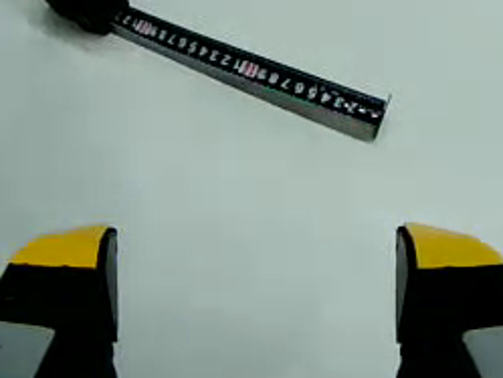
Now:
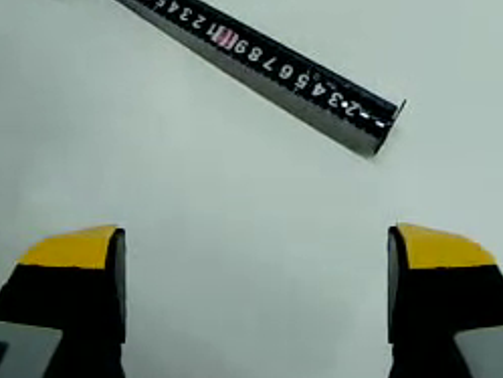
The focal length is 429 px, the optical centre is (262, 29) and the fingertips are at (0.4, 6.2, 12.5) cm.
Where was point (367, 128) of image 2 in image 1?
[365, 119]
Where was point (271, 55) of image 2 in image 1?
[286, 77]
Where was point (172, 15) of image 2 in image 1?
[203, 57]
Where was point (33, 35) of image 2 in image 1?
[77, 88]
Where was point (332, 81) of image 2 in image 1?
[334, 90]
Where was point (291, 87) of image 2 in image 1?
[305, 99]
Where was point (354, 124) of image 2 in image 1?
[355, 117]
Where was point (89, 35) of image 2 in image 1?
[129, 82]
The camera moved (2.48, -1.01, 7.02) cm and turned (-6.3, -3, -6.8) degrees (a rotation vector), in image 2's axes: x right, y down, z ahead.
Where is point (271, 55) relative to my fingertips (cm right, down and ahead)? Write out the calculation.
In image 1: (286, 77)
Lens distortion: small
Without the rotation = (286, 77) rotated by (6.3, 3, 6.8) degrees = (305, 34)
Disparity in x = 305 - 271 = 34 px
Pixels from centre = 305 - 262 = 43 px
Depth = (focal length · move right - pixels from centre · move ahead) / disparity = (429 · 2.48 - 43 · 7.02) / 34 = (1063.92 - 301.86) / 34 = 762.06 / 34 = 22.4 cm
Right of the camera = (x - centre x) · depth / focal length = (271 - 262) · 22.4 / 429 = 0.5 cm
Down from the camera = (y - centre y) · depth / focal length = (55 - 29) · 22.4 / 429 = 1.4 cm
From the fingertips = (right, down, depth) - fingertips = (0.5, 1.4, 22.4) - (0.4, 6.2, 12.5) = (0.1, -4.8, 9.9) cm
Would closing now pinch that exact spot? no
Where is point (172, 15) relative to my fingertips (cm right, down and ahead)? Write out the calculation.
In image 1: (203, 57)
Lens distortion: small
Without the rotation = (203, 57) rotated by (6.3, 3, 6.8) degrees = (226, 4)
Disparity in x = 226 - 172 = 54 px
Pixels from centre = 226 - 262 = -36 px
Depth = (focal length · move right - pixels from centre · move ahead) / disparity = (429 · 2.48 - (-36) · 7.02) / 54 = (1063.92 - (-252.72)) / 54 = 1316.64 / 54 = 24.4 cm
Right of the camera = (x - centre x) · depth / focal length = (172 - 262) · 24.4 / 429 = -5.1 cm
Down from the camera = (y - centre y) · depth / focal length = (15 - 29) · 24.4 / 429 = -0.8 cm
From the fingertips = (right, down, depth) - fingertips = (-5.1, -0.8, 24.4) - (0.4, 6.2, 12.5) = (-5.5, -7.0, 11.9) cm
Would closing now pinch that exact spot? no
